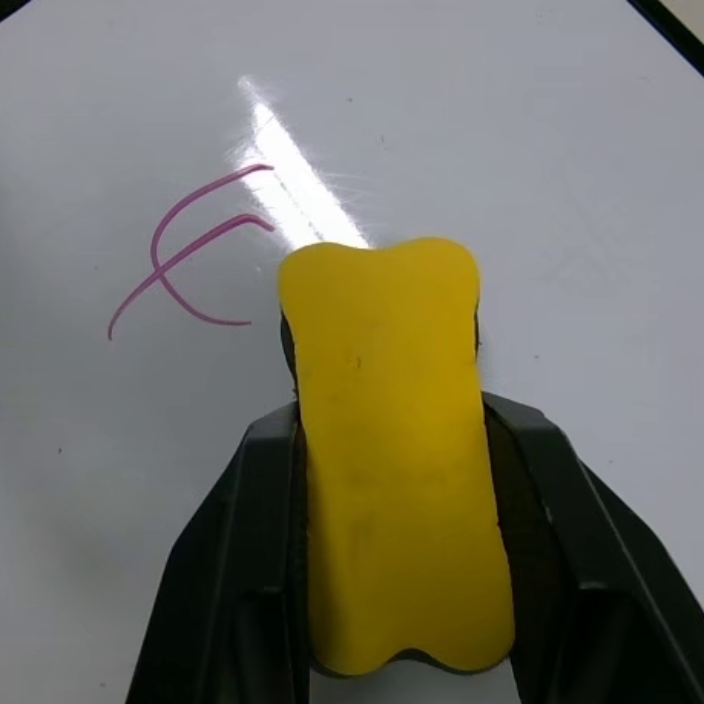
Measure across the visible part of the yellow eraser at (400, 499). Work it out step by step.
Physical size ≈ 6.0 cm
Opposite edges: (378, 248), (414, 650)
Size in pixels = √((414 - 378)² + (650 - 248)²) = 404 px
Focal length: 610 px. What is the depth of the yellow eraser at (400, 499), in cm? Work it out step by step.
Depth = focal length · physical size / size in pixels = 610 · 6.0 / 404 = 9.1 cm
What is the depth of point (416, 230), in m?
0.129
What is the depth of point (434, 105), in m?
0.134
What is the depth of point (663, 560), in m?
0.065
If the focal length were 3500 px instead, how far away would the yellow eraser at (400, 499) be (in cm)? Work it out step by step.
Depth = focal length · physical size / size in pixels = 3500 · 6.0 / 404 = 52.0 cm
